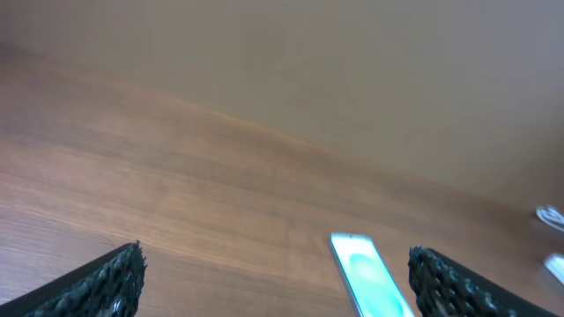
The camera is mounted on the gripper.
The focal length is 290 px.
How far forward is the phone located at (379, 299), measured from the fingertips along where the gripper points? The axial distance from the jaws to the phone located at (379, 299) is 5.8 inches.
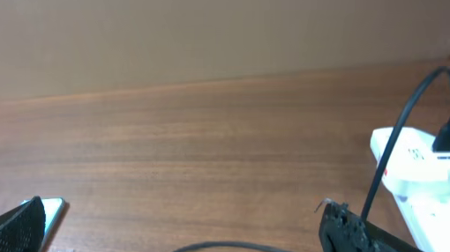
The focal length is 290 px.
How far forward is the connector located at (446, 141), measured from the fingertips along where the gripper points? The axial distance from the jaws to the connector located at (446, 141) is 5.8 inches.
